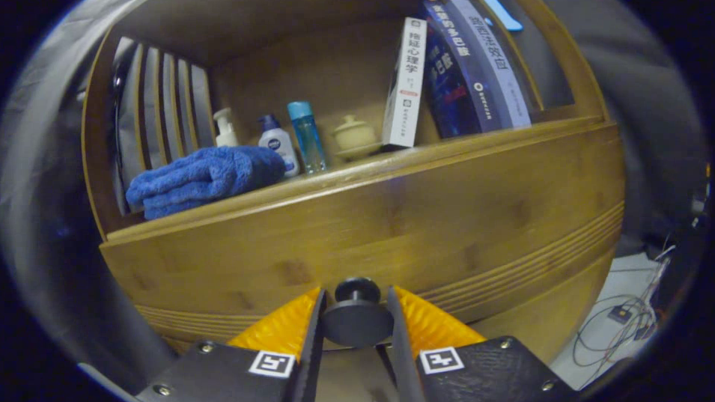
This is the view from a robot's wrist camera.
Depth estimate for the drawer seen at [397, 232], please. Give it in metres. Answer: Close to 0.146 m.
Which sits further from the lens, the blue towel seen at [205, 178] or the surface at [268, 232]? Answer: The blue towel seen at [205, 178].
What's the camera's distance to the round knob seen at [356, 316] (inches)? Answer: 4.4 in.
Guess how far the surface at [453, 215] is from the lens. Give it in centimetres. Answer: 14.4 cm from the camera.
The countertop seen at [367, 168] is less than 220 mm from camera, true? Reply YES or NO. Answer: YES
